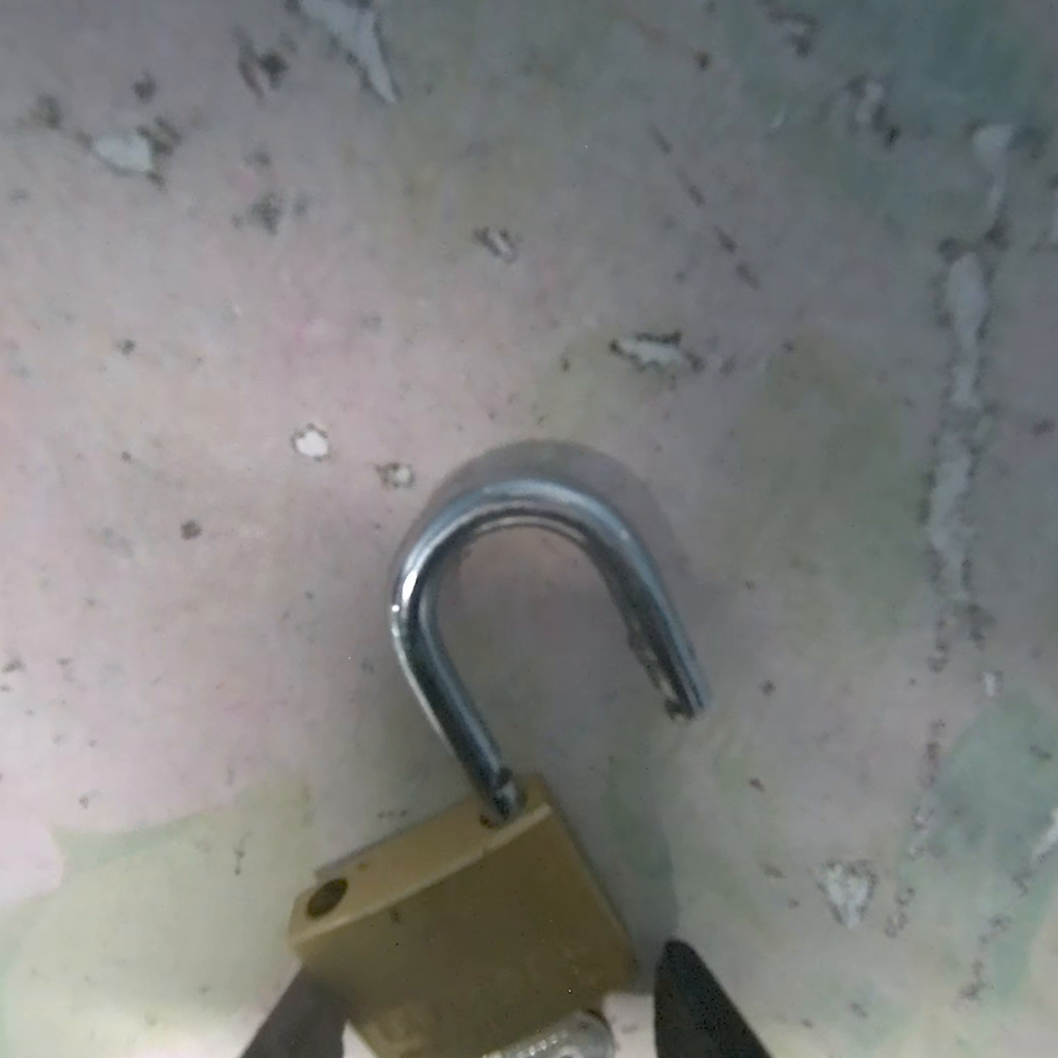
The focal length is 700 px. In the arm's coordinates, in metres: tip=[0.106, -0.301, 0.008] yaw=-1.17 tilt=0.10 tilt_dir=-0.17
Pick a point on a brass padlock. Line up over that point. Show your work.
Brass padlock: pixel (462, 932)
Where the gripper would land: (488, 978)
Error right in the image ≈ -0.004 m
Error up in the image ≈ 0.017 m
Image right, in the arm's axes = (cos(yaw), sin(yaw)) = (cos(-1.17), sin(-1.17)) = (0.390, -0.921)
Image up, in the arm's axes = (-sin(yaw), cos(yaw)) = (0.921, 0.390)
Move = error right * image right + error up * image up = -0.004 * (0.390, -0.921) + 0.017 * (0.921, 0.390) = (0.014, 0.010) m
Target = tip + move = (0.106, -0.301) + (0.014, 0.010) = (0.120, -0.291) m
Distance to move = sqrt(0.014^2 + 0.010^2) = 0.017 m
Already lined up (within 0.02 m)? 0.017 < 0.02, so yes
